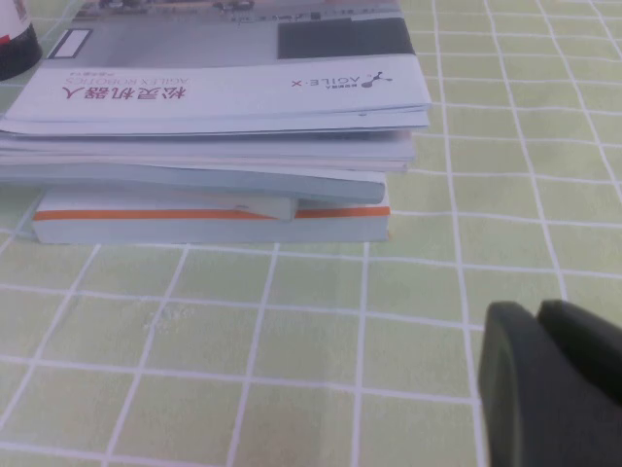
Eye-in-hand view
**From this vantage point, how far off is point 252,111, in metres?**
Point 252,111 sits about 0.294 m away.

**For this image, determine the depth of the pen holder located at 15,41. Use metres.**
It's 0.450 m away.

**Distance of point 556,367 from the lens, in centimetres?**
About 8.8 cm from the camera.

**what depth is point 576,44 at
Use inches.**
I'd estimate 18.9 in.

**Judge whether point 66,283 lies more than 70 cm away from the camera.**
No.

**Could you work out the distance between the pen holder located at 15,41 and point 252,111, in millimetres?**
Straight line: 263 mm.

